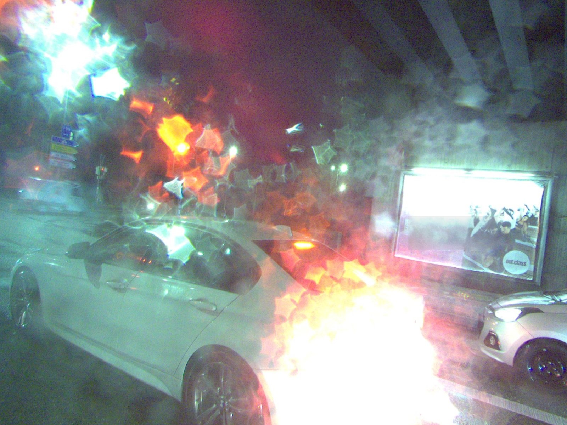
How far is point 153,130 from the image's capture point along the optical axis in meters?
70.4

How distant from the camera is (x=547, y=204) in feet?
28.7

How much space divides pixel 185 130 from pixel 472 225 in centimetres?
5771

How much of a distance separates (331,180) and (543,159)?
2777 centimetres

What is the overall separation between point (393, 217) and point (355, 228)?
3.39 m

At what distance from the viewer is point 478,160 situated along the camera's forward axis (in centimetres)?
978

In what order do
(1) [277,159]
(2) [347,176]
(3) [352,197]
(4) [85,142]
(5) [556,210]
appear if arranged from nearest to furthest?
(5) [556,210] < (3) [352,197] < (4) [85,142] < (1) [277,159] < (2) [347,176]

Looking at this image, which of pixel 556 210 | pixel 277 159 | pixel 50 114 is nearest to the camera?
pixel 556 210

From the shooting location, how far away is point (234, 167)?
76222 millimetres

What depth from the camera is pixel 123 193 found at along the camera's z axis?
49.4 m

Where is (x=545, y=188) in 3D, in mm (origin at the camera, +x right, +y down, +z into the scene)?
(6790, -586, 8811)

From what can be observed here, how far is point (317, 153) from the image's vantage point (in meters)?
36.8

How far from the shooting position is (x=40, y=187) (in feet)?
60.9

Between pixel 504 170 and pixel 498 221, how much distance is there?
1.37 meters

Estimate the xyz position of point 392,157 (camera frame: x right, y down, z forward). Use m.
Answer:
(3.46, -1.69, 11.05)

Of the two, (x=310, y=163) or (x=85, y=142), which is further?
(x=310, y=163)

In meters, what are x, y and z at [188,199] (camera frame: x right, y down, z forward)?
(-3.39, -0.43, 12.64)

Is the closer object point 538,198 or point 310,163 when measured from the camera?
point 538,198

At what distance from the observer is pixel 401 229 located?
34.9 ft

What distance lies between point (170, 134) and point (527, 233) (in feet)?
208

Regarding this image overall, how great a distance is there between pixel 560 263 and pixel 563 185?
75.2 inches

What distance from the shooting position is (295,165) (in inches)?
1216

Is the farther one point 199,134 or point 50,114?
point 199,134
